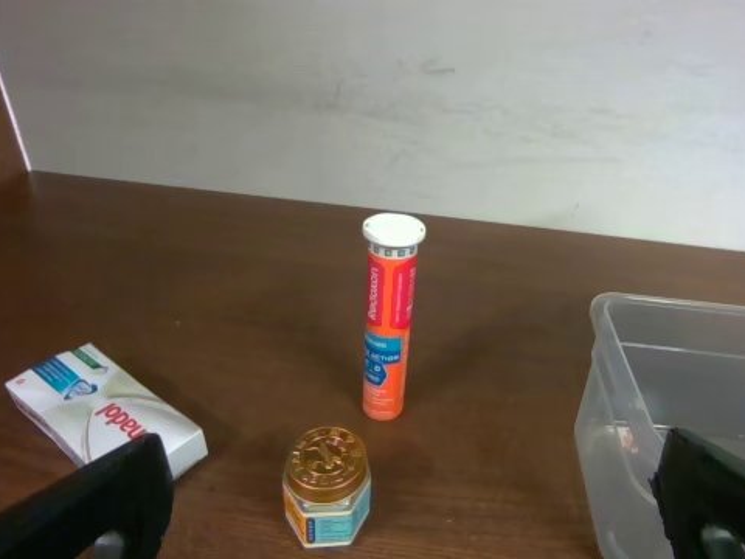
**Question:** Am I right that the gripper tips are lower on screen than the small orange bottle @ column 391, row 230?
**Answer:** yes

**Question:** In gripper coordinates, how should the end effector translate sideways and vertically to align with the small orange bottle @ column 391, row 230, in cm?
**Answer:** 1.5 left, 2.5 down

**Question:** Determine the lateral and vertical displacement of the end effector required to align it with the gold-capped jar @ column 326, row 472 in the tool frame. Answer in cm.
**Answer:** 4.3 left, 11.3 down

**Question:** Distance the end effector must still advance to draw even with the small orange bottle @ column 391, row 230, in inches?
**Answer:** 7.5

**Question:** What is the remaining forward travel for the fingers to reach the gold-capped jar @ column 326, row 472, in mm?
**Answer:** 101

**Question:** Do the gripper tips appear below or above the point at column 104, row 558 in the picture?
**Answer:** above

